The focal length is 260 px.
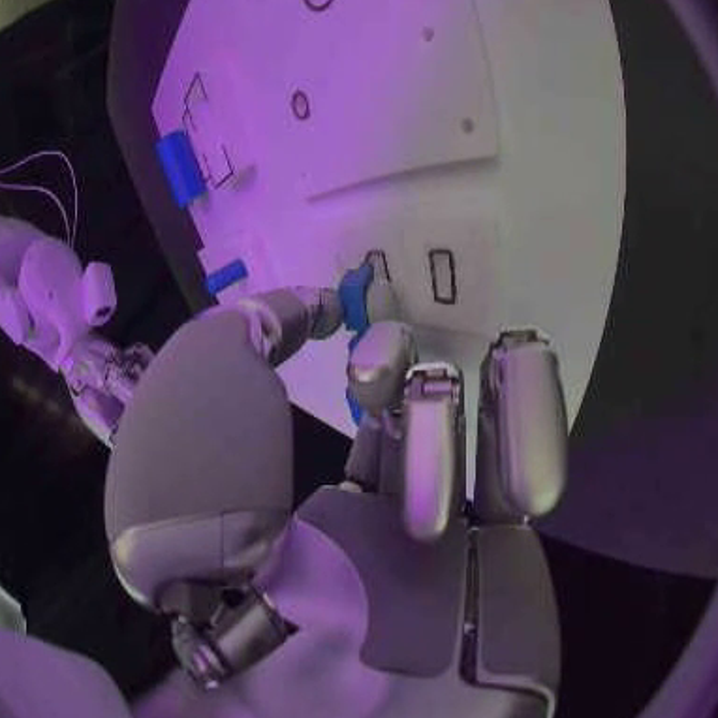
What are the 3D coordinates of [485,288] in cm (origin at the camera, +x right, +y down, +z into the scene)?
(6.0, -2.5, 11.0)

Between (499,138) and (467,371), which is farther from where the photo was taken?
(467,371)

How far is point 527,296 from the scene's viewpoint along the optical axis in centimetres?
10.1

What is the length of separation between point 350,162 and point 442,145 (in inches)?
1.82

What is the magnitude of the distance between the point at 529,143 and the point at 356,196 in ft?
0.278

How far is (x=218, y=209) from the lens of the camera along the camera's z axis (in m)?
0.199

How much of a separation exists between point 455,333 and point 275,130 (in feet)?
0.462

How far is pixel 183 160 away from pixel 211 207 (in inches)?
1.90

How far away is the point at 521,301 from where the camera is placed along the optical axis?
104 millimetres

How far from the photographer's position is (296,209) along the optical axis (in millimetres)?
150

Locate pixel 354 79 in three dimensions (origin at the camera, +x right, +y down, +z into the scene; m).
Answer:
(0.001, -0.097, 0.084)

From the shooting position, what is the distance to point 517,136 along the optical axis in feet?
0.230

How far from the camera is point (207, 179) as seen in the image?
179mm

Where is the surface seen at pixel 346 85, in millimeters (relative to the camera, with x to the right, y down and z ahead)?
(-3, -98, 87)

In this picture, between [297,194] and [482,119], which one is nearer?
[482,119]

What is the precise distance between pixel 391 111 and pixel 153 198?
42.1 centimetres

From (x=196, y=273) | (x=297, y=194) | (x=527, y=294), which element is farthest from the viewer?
(x=196, y=273)

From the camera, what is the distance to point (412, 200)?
108 millimetres

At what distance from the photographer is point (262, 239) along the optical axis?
18.6cm

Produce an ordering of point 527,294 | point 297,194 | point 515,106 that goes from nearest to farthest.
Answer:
point 515,106 < point 527,294 < point 297,194

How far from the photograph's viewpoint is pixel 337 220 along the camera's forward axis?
0.451 ft

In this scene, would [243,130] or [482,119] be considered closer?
[482,119]

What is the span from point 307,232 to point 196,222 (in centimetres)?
18.4
